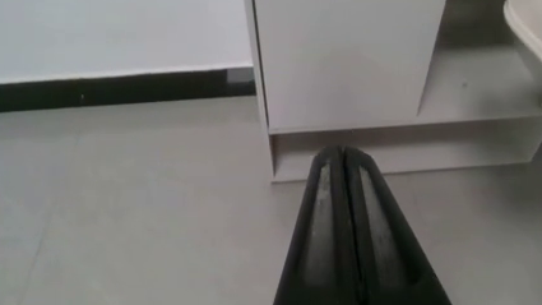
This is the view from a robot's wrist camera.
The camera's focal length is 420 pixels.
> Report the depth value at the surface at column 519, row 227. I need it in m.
around 0.646 m
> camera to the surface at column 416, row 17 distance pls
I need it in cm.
around 49.5 cm
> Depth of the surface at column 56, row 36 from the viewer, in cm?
around 77.6 cm
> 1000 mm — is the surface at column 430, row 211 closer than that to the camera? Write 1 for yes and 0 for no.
1
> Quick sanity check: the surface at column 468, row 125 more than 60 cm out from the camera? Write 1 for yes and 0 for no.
1
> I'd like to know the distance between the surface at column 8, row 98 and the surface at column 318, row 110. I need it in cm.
around 62.6 cm
